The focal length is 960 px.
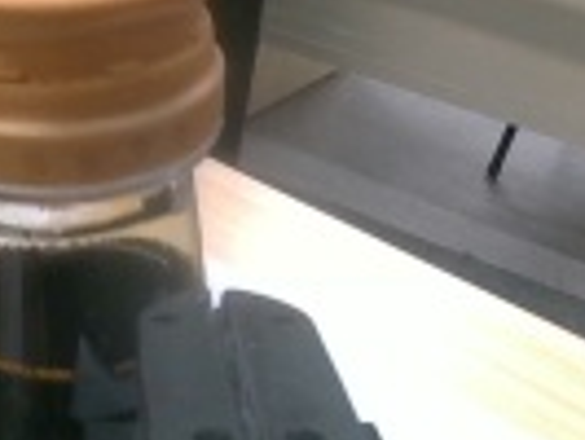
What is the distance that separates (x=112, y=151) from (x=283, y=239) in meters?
0.421

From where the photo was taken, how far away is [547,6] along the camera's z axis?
1479mm

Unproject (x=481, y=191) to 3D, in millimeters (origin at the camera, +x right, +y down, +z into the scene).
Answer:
(345, -49, 1898)

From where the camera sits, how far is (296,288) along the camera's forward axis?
49.3cm

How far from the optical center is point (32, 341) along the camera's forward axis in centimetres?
10.7

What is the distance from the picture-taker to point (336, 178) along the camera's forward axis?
191.7 cm

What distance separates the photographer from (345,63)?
1.714 metres

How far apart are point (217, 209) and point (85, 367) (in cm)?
44.3

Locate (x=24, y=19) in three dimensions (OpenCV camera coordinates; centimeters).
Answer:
(-2.9, -2.2, 10.2)

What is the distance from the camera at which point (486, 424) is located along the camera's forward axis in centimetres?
40.0

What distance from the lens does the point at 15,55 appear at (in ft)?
0.341

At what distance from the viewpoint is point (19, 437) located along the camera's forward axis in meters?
0.116

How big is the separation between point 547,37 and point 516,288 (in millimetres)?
404

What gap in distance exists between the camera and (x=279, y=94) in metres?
2.146

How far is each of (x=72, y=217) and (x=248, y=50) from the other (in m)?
1.423

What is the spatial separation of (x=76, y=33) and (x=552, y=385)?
0.381 meters

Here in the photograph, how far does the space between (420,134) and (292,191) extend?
35.3 centimetres

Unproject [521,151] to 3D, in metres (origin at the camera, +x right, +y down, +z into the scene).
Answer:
(0.443, -0.130, 2.030)
